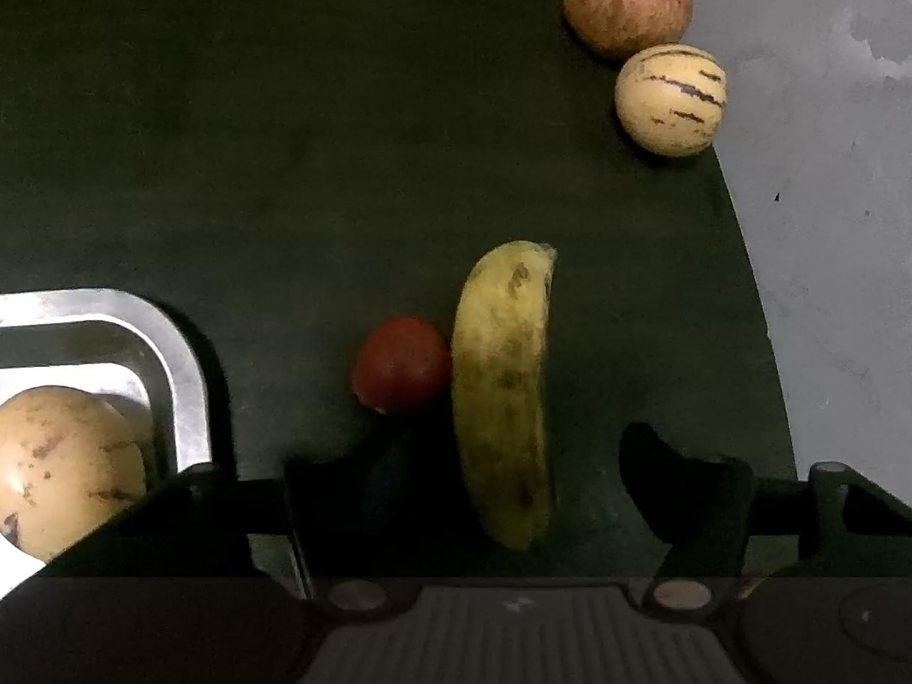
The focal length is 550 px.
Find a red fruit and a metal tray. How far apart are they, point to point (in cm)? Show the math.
Red fruit: pixel (404, 361), depth: about 15.4 cm
Metal tray: pixel (98, 341), depth: about 13.5 cm
Difference across the image: about 9.8 cm
Depth difference = 15.4 - 13.5 = 1.9 cm
Total distance = sqrt(difference across the image^2 + depth difference^2) = sqrt(9.8^2 + 1.9^2) = 10.0 cm
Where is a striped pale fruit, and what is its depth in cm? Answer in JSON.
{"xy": [670, 92], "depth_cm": 21.8}
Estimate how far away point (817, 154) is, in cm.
22.2
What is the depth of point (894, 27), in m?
0.172
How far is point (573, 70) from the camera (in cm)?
25.9
